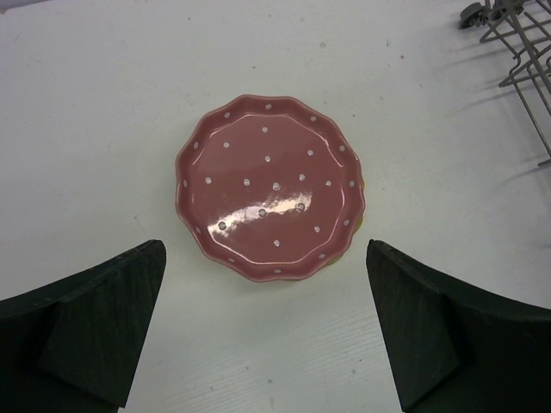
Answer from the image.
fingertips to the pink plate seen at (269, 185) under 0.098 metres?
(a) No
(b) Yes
a
